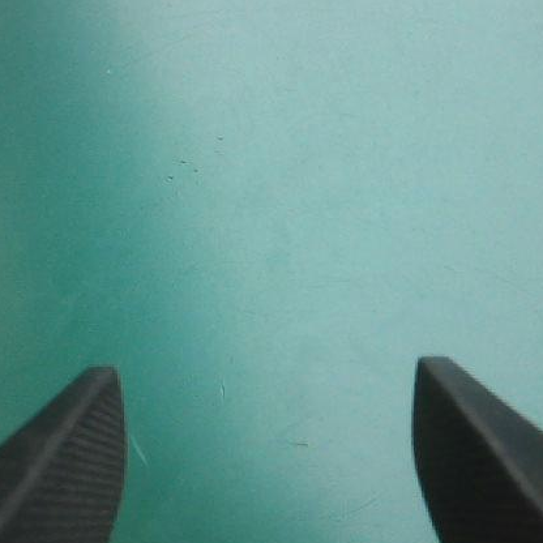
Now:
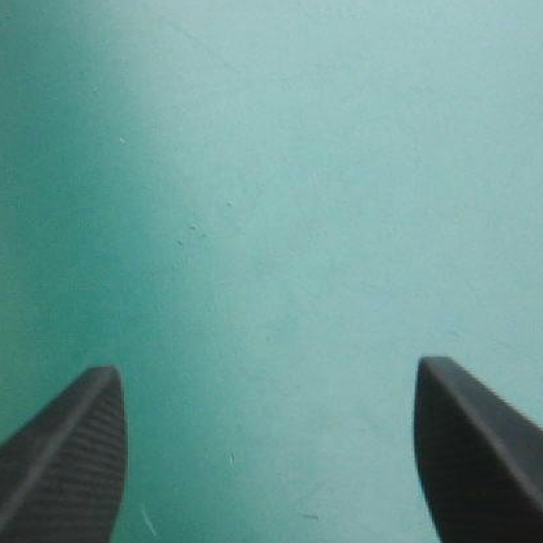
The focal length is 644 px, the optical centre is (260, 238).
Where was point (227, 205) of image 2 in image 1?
[220, 139]
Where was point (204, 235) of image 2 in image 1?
[195, 170]
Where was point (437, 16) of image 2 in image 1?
out of view
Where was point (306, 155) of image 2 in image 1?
[301, 88]
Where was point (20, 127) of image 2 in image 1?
[4, 57]
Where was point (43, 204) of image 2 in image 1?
[30, 137]
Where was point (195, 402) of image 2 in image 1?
[186, 337]
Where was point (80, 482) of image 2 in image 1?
on the gripper
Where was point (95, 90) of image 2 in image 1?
[82, 19]
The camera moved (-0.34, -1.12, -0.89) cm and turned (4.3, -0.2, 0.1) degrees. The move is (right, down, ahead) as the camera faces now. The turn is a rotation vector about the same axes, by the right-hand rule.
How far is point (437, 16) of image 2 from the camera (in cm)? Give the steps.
Same point in image 1: out of view, so can't triangulate
Depth by eye ≈ 51.4 cm
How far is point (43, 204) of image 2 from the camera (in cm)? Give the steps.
Same point in image 1: (30, 137)
Lens distortion: small
Without the rotation = (30, 137) rotated by (-4.3, 0.2, -0.1) degrees = (34, 187)
Disparity in y = 187 - 204 = -17 px
Pixels from centre = 187 - 238 = -51 px
Depth = (focal length × move down - pixels from centre × move ahead) / disparity = (644 × (-1.12) - (-51) × (-0.89)) / (-17) = (-721.28 - 45.39) / (-17) = -766.67 / (-17) = 45.1 cm
